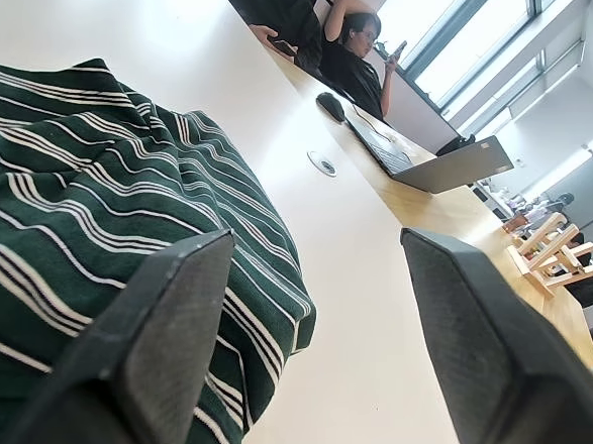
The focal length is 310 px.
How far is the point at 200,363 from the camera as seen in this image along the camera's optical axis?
81 mm

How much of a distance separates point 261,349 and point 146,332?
0.089 meters

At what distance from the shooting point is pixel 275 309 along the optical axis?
15.4cm

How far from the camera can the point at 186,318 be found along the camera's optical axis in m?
0.072

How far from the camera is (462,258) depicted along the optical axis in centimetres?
6.9

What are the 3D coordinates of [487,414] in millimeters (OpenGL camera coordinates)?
(38, -38, -58)

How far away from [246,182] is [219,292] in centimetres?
17.0

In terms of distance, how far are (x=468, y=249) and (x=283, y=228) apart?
0.571ft

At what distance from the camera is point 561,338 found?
0.054m

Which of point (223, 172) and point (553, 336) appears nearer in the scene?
point (553, 336)

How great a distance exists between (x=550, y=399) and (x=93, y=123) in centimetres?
23.3

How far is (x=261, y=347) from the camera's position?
0.454ft

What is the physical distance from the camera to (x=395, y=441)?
0.196 meters

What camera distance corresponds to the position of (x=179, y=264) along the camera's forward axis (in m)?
0.070

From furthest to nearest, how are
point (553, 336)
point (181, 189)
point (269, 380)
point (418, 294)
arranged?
point (181, 189)
point (269, 380)
point (418, 294)
point (553, 336)

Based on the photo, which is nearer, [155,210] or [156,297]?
[156,297]

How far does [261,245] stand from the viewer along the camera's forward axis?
20.8 centimetres

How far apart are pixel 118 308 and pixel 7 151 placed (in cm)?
14.1

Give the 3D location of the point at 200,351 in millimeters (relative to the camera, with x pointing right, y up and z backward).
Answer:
(-25, -34, -81)

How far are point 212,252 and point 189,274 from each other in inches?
0.54

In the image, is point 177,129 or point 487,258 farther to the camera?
point 177,129

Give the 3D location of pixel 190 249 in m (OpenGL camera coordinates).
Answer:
(-0.026, -0.007, -0.077)

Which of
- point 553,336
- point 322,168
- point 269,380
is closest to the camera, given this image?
point 553,336
